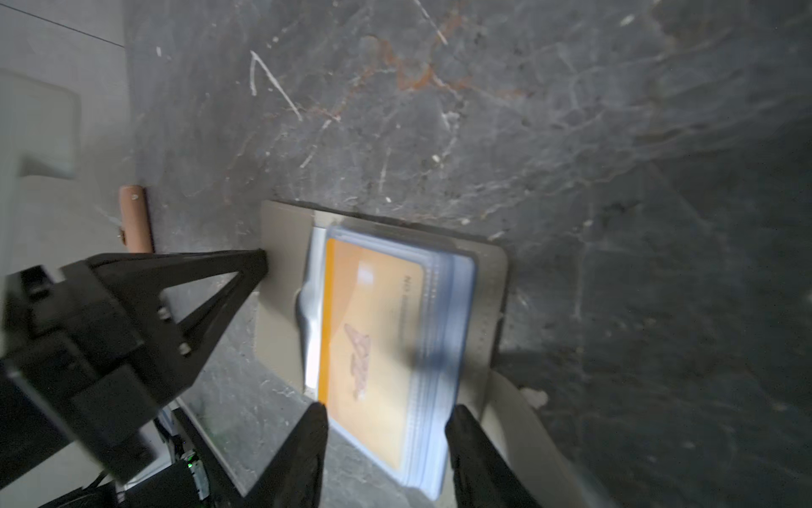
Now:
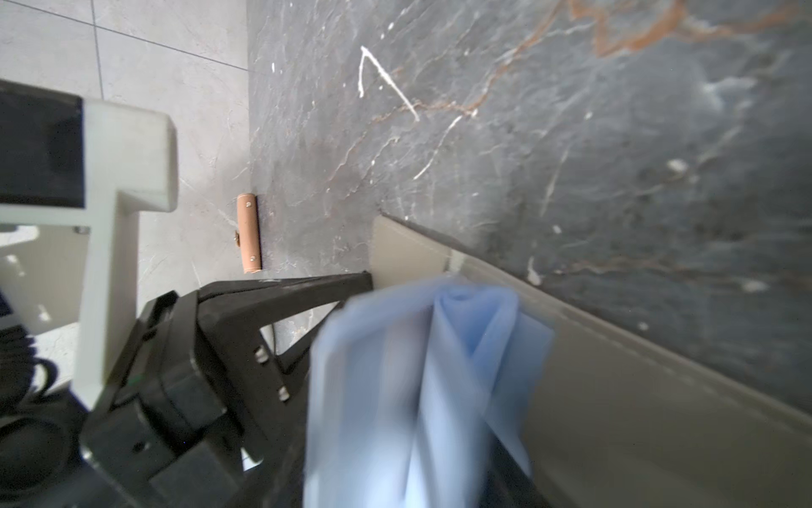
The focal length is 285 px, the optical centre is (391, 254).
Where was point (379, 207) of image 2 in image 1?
[274, 192]
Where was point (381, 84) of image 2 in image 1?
[270, 87]
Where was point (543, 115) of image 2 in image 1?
[376, 124]
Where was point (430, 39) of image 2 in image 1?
[305, 57]
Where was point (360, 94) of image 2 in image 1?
[253, 93]
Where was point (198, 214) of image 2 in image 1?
[65, 209]
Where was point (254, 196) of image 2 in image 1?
[141, 188]
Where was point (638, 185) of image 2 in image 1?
[421, 169]
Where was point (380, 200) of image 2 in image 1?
[275, 186]
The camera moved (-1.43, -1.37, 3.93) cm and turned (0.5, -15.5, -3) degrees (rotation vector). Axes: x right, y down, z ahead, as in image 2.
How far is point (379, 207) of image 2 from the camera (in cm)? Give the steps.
In image 1: (274, 192)
Lens distortion: small
Without the rotation = (274, 192) rotated by (-0.5, 15.5, 3) degrees = (360, 195)
Parallax in x = 360 - 379 = -19 px
Pixels from centre = 360 - 391 = -31 px
Depth = (focal length * move right - pixels from centre * move ahead) / parallax = (285 * (-1.43) - (-31) * 3.93) / (-19) = (-407.55 - (-121.83)) / (-19) = -285.72 / (-19) = 15.0 cm
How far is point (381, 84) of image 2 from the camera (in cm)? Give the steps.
In image 1: (270, 87)
Lens distortion: small, but non-square pixels can throw off triangulation
Estimated depth ~ 14.6 cm
